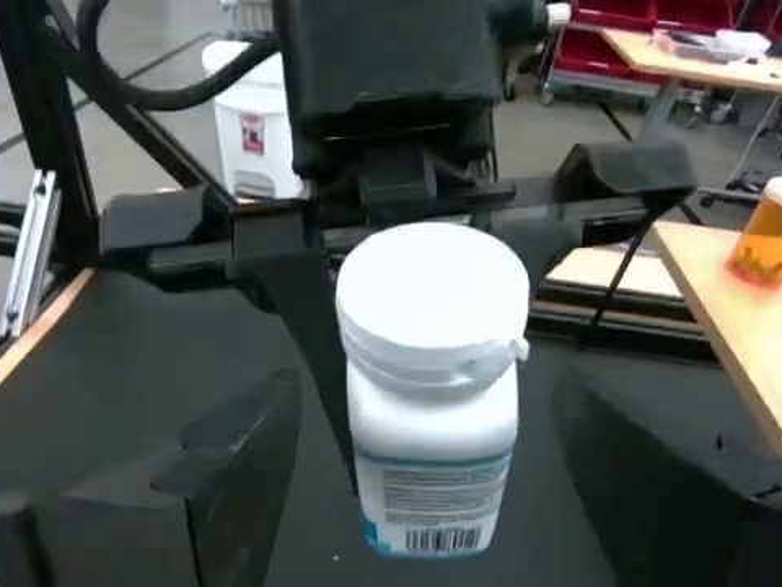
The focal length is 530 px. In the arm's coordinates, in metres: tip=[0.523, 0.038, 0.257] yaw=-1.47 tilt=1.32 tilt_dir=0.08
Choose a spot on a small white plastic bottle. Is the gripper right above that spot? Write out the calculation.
Small white plastic bottle: at (434, 284)
Where the gripper would land: (424, 385)
Error right in the image ≈ 0.000 m
Error up in the image ≈ 0.012 m
Image right, in the arm's axes = (cos(yaw), sin(yaw)) = (cos(-1.47), sin(-1.47)) = (0.101, -0.995)
Image up, in the arm's axes = (-sin(yaw), cos(yaw)) = (0.995, 0.101)
Move = error right × image right + error up × image up = 0.000 × (0.101, -0.995) + 0.012 × (0.995, 0.101) = (0.012, 0.001) m
Target = tip + move = (0.523, 0.038) + (0.012, 0.001) = (0.535, 0.039) m
Distance to move = √(0.012² + 0.001²) = 0.012 m
Lined up (within 0.02 m)? 0.012 < 0.02, so yes
